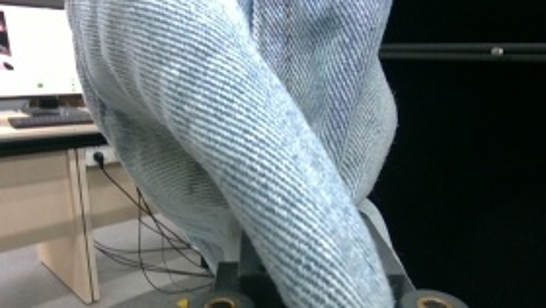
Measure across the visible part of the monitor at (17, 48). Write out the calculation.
Real size ~ 34.1 cm
Opposite edges: (17, 6), (17, 96)
Size in pixels = 96 - 6 = 90 px
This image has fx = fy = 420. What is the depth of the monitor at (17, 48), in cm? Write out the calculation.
Distance from the camera = focal length * real size / size in pixels = 420 * 34.1 / 90 = 159.1 cm
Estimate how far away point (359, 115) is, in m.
0.105
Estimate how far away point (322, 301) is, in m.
0.065
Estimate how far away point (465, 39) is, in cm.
101.1
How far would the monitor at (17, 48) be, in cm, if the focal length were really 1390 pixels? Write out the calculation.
Distance from the camera = focal length * real size / size in pixels = 1390 * 34.1 / 90 = 526.7 cm
